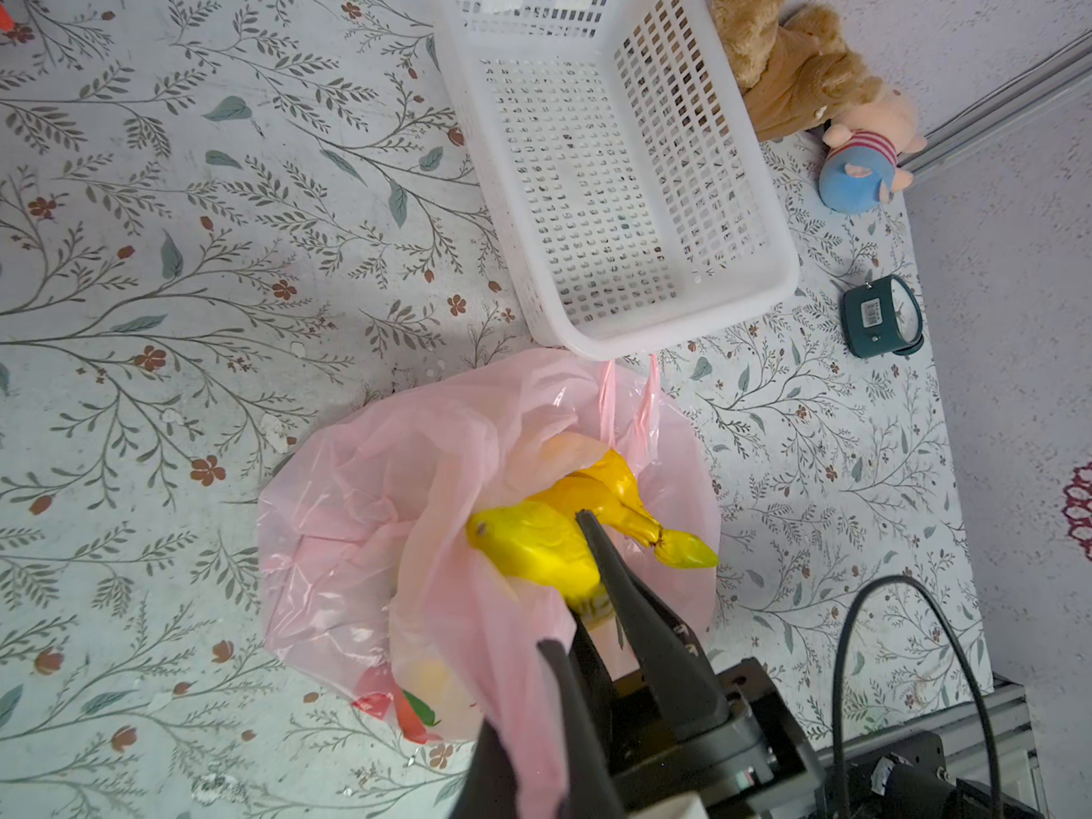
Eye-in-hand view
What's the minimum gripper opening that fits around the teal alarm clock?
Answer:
Around 95 mm, I'd say.
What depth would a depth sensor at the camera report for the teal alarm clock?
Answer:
551 mm.
